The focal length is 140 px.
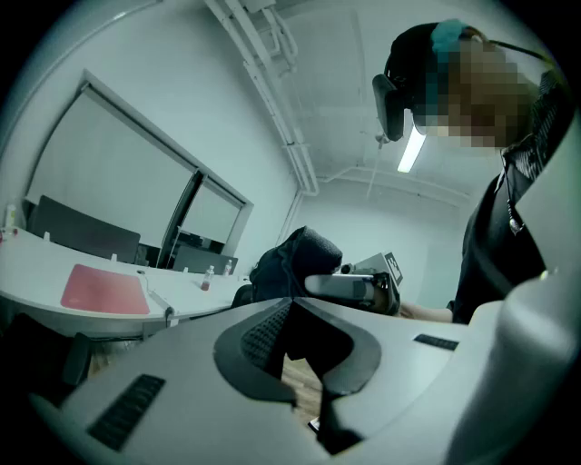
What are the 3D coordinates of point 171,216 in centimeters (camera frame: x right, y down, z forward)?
(-107.9, -15.8, 100.2)

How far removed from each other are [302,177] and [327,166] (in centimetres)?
86.8

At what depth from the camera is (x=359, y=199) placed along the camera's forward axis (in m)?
2.662

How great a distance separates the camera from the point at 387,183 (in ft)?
8.046

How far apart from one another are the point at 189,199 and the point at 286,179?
5.554 ft

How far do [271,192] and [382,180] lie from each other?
2.348 meters

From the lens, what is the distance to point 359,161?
96.32 inches

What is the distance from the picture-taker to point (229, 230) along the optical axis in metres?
1.755

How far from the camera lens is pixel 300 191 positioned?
2.922 meters

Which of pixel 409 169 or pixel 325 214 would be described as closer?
pixel 409 169

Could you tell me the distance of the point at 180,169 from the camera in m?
0.959

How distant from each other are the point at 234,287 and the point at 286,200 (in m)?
1.859

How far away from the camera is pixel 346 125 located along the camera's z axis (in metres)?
1.810

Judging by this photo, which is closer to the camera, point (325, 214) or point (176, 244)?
point (176, 244)

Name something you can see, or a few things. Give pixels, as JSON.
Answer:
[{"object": "white curved desk", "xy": [55, 314]}]

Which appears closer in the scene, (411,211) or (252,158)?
(252,158)

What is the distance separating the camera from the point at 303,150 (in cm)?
182.7

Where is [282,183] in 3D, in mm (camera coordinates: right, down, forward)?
(-140, -900, 2324)
